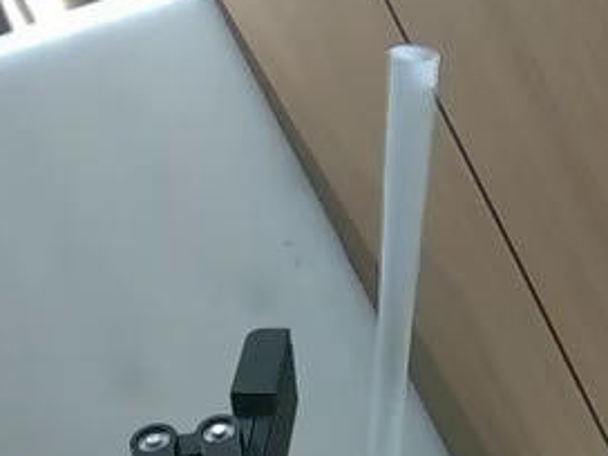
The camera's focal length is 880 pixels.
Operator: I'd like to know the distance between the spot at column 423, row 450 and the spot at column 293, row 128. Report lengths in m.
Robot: 0.400 m
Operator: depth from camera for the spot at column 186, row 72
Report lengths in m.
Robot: 1.034 m
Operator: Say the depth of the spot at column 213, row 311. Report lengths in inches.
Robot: 39.3 in
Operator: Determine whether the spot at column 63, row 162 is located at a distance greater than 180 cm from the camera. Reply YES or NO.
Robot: NO
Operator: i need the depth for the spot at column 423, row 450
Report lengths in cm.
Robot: 100.3 cm
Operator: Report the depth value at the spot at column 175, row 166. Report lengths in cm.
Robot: 101.4 cm
